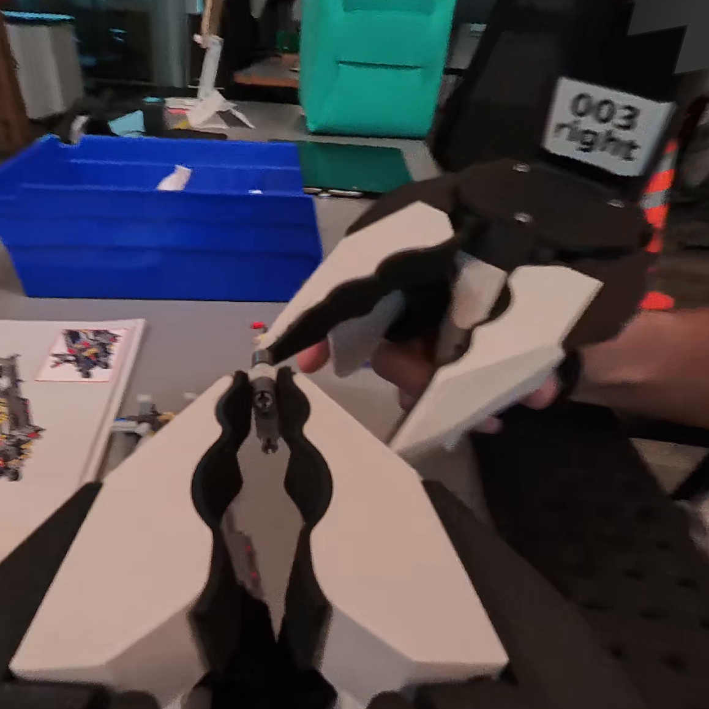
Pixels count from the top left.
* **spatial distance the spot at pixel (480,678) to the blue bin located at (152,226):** 0.441 metres
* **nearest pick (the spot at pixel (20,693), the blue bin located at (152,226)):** the spot at pixel (20,693)
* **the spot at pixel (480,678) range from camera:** 0.061 metres
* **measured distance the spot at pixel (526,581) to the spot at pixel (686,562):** 0.236 metres
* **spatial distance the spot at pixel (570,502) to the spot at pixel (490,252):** 0.154 metres
